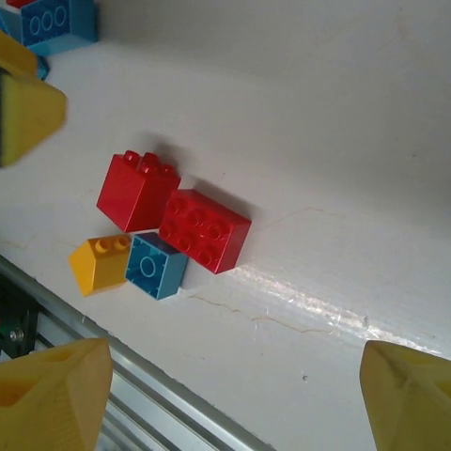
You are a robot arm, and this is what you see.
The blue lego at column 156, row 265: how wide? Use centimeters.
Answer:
3.8 centimeters
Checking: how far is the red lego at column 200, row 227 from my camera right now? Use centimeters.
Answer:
20.9 centimeters
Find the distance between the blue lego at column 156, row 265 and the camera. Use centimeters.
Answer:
22.8 centimeters
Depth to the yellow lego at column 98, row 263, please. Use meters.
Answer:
0.246 meters
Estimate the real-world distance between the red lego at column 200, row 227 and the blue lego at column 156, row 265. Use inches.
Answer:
1.6 inches
